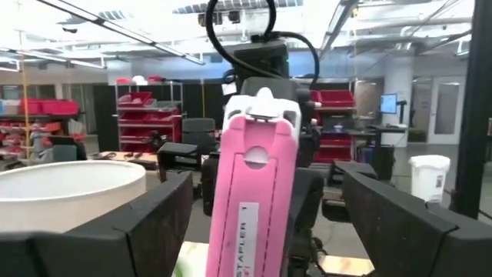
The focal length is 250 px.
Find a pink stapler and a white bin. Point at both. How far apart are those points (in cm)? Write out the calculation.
Pink stapler: pixel (262, 118), depth ≈ 12.0 cm
White bin: pixel (429, 165), depth ≈ 329.3 cm
Difference across the image ≈ 243.9 cm
Depth difference = 329.3 - 12.0 = 317.3 cm
Total distance = √(difference across the image² + depth difference²) = √(243.9² + 317.3²) = 400.2 cm
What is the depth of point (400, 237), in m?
0.07
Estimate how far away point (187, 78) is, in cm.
542.4
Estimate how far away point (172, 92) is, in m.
5.36
